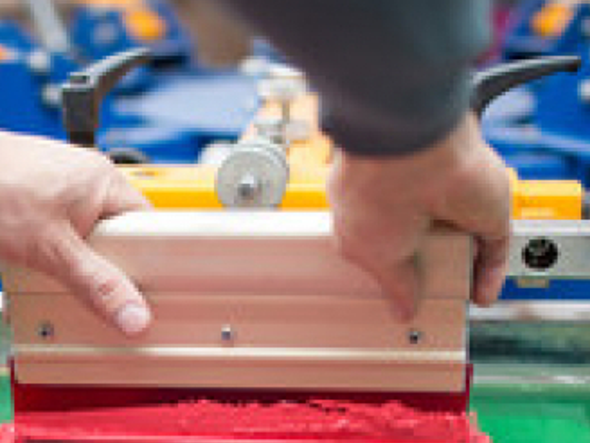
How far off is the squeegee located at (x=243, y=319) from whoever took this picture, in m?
It's roughly 0.762 m from the lens.

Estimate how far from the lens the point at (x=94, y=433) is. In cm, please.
The camera is 77.7 cm from the point at (x=94, y=433).

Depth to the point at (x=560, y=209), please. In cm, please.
Roughly 85.8 cm.

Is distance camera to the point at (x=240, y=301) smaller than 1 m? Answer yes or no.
yes

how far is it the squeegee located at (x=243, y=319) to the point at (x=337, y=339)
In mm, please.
I'd say 51 mm.

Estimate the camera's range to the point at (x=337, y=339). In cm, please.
It's about 75.6 cm away.

